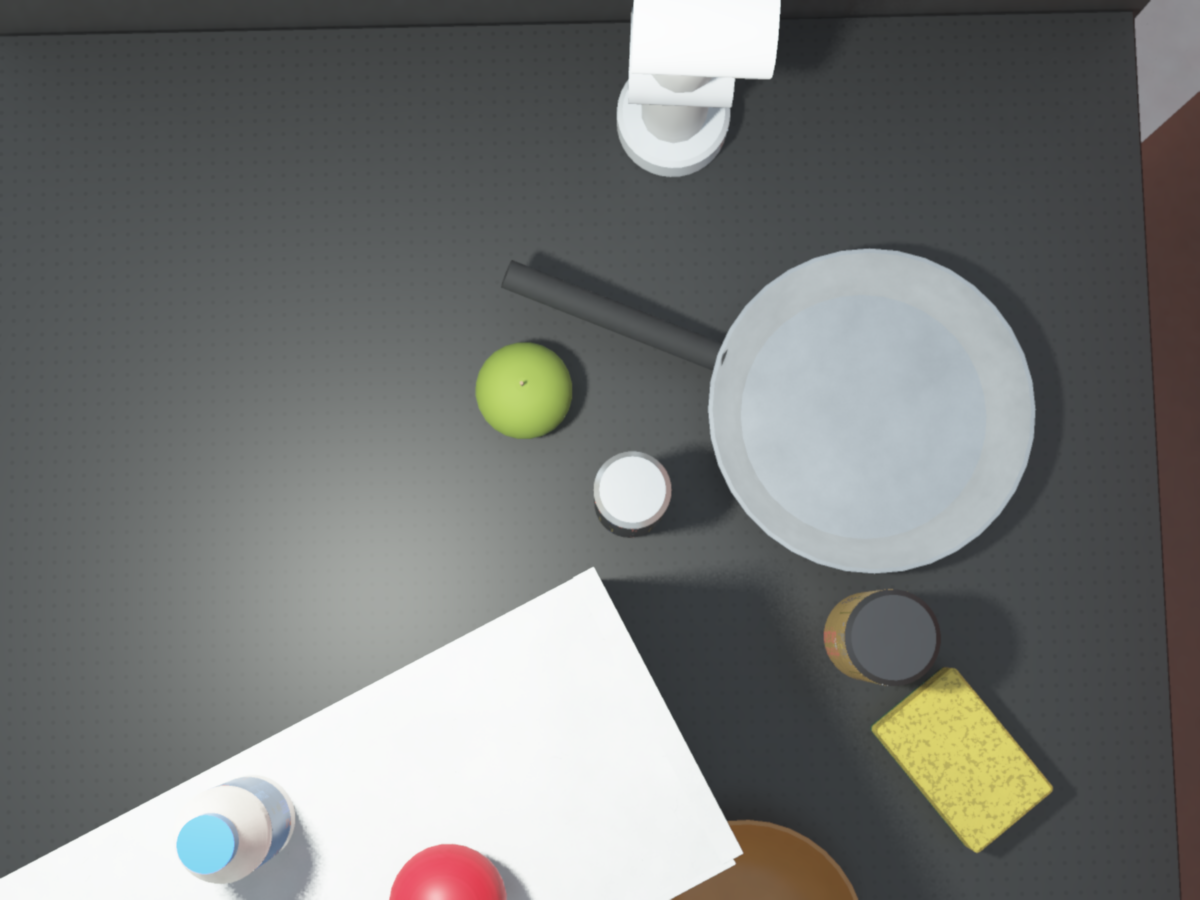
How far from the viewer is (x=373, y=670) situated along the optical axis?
1333 millimetres

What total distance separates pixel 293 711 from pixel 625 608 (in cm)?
26.0

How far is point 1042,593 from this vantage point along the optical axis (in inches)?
52.70

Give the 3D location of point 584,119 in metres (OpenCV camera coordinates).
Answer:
(-0.012, -0.255, 1.375)

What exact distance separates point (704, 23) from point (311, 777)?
1.613 feet

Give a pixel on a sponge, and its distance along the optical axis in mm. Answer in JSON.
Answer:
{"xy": [961, 758], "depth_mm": 1288}

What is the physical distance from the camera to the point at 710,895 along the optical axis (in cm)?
131.3

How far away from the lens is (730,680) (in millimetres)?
1332

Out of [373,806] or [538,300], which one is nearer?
[373,806]

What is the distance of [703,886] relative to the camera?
1.31 m

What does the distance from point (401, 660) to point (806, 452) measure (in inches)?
13.49

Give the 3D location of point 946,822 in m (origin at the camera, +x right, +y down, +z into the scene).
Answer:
(0.256, 0.275, 1.314)

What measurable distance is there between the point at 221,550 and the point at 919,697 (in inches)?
20.87

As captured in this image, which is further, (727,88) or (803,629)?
(803,629)

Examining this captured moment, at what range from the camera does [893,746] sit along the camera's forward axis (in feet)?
4.23

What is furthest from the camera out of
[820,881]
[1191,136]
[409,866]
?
[1191,136]

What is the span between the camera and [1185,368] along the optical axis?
5.553 feet

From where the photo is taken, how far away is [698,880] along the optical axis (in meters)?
1.04
